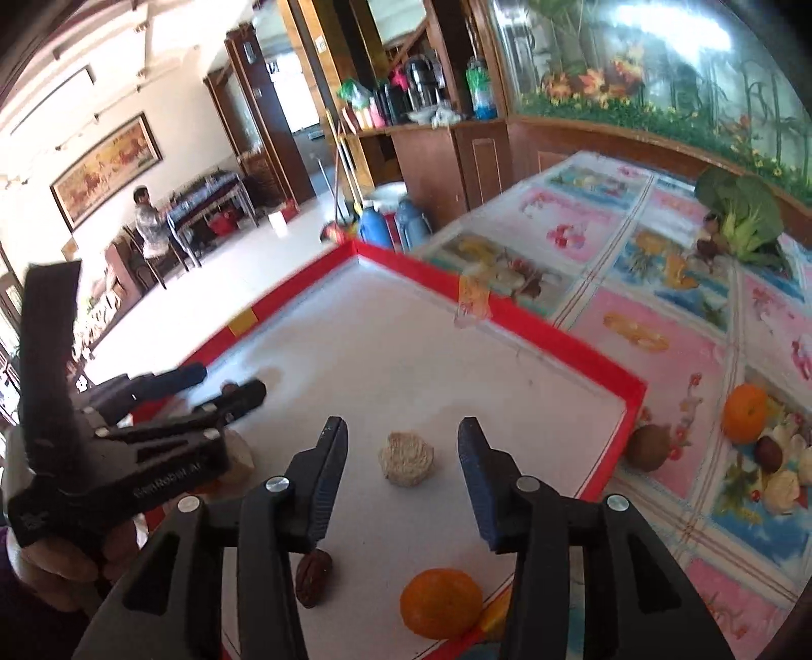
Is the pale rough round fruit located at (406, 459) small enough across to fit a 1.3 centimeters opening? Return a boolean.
false
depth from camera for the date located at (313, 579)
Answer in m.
about 0.104 meters
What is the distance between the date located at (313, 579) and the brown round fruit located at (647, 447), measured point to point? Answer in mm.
about 161 millimeters
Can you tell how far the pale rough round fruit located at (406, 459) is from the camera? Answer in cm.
about 13.1 centimeters
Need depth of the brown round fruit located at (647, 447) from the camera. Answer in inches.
about 4.1 inches
